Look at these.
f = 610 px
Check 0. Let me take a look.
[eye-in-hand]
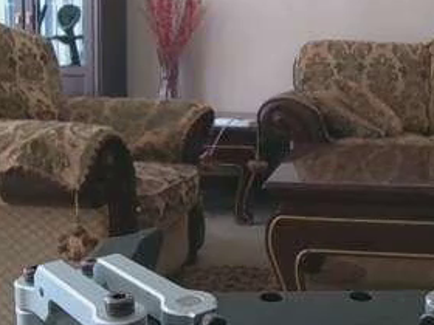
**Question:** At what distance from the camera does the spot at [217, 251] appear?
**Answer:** 2.78 metres

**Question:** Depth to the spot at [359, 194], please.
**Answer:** 1.68 metres

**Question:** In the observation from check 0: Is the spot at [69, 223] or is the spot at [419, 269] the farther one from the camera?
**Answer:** the spot at [419, 269]

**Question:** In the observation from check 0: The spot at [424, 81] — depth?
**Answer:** 3.37 metres

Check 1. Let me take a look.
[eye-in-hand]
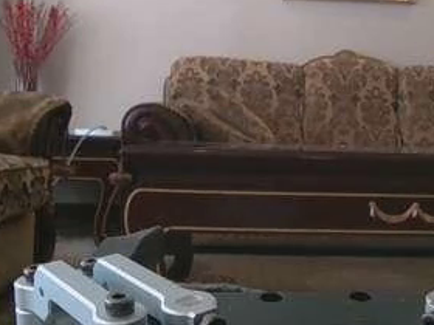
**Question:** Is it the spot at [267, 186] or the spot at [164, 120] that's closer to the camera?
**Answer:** the spot at [267, 186]

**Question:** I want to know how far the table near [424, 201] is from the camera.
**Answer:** 1.54 metres

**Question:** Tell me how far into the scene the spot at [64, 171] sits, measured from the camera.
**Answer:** 2.48 metres

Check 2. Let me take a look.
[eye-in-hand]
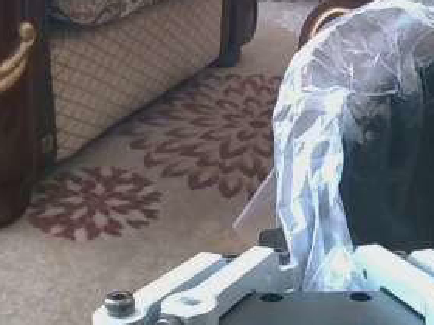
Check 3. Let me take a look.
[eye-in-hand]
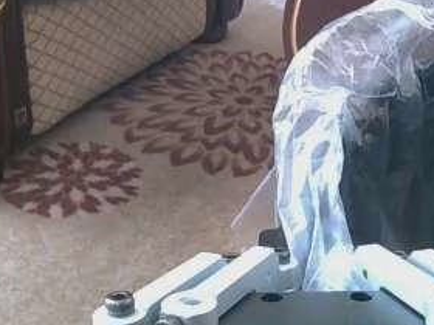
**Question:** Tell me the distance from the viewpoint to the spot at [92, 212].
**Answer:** 0.95 metres

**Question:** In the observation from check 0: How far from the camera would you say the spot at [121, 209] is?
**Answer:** 1.79 metres

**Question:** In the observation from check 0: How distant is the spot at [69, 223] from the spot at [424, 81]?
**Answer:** 2.35 metres

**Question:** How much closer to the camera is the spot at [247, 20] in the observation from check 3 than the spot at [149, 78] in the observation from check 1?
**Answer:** 1.94 metres

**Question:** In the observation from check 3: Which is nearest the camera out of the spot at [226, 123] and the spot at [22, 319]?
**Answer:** the spot at [22, 319]

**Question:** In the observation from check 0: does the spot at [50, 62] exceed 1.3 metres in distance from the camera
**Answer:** yes

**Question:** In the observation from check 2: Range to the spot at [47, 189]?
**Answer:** 1.10 metres

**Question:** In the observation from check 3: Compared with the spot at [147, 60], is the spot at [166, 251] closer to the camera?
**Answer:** yes

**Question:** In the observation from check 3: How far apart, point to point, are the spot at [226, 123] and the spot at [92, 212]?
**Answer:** 0.37 metres

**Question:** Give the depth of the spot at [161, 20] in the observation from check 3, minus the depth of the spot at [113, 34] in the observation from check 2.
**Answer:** 0.19 metres

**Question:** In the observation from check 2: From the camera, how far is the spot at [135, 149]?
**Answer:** 1.24 metres

